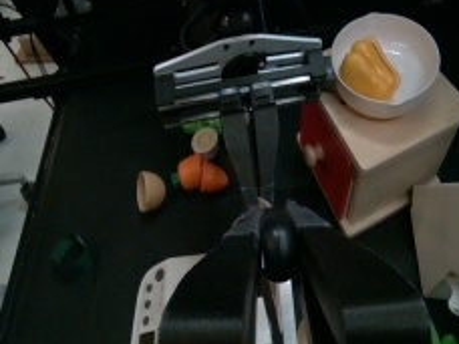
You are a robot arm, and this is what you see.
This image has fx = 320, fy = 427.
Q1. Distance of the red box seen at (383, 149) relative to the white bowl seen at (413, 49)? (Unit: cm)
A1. 10.9 cm.

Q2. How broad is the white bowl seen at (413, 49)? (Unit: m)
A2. 0.114 m.

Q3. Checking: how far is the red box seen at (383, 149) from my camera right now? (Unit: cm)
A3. 33.3 cm.

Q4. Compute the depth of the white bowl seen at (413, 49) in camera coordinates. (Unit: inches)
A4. 14.5 in.

